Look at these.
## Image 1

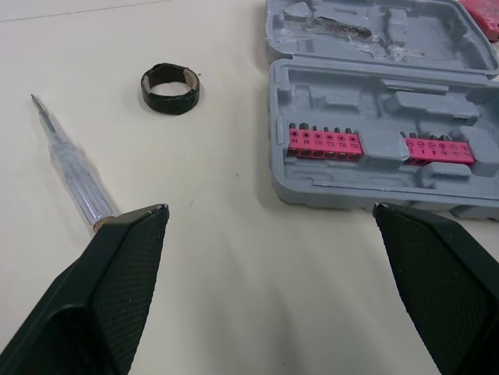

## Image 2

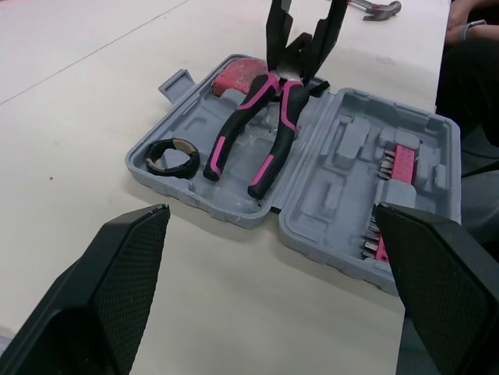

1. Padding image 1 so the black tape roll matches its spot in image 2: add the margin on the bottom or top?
top
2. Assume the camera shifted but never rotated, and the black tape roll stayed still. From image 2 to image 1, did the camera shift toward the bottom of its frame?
yes
